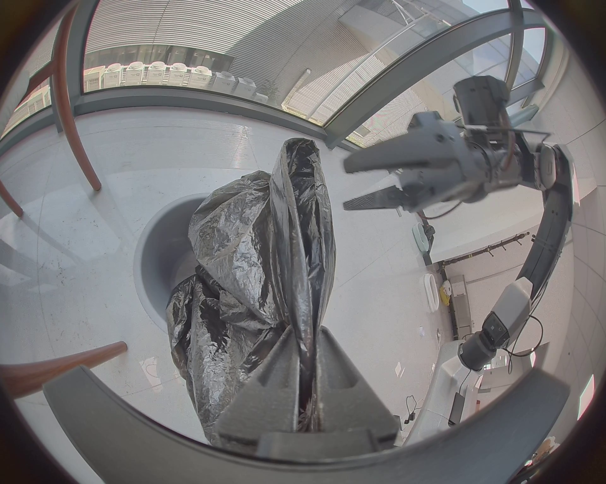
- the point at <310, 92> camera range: 0.74 metres
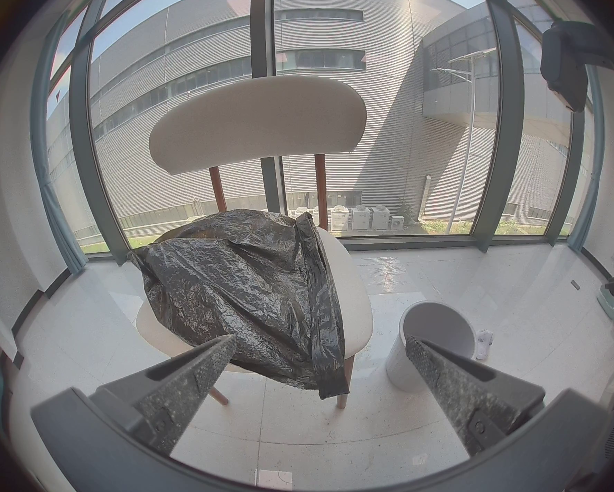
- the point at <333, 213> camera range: 1.08 metres
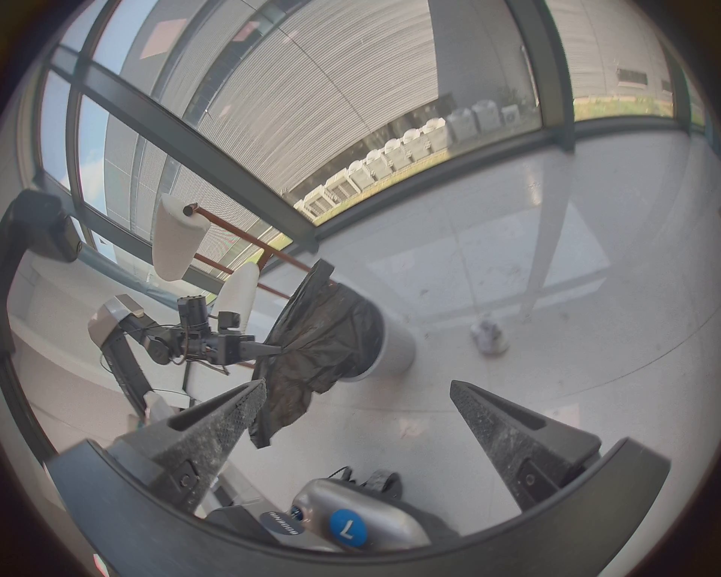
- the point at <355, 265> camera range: 0.91 metres
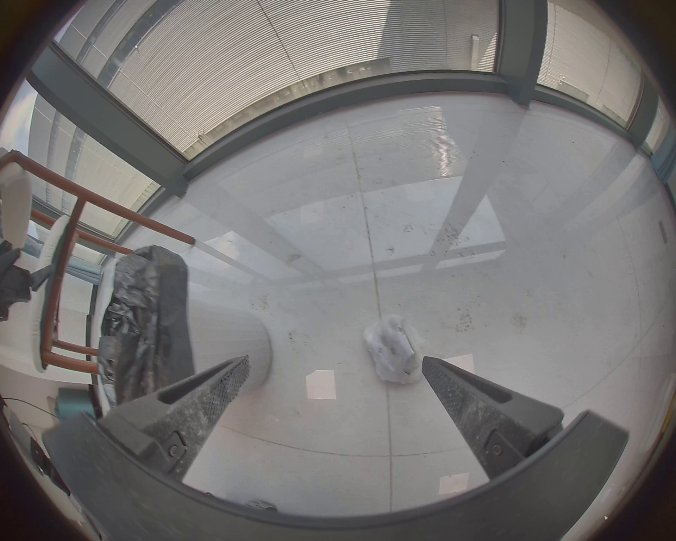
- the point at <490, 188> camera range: 0.29 metres
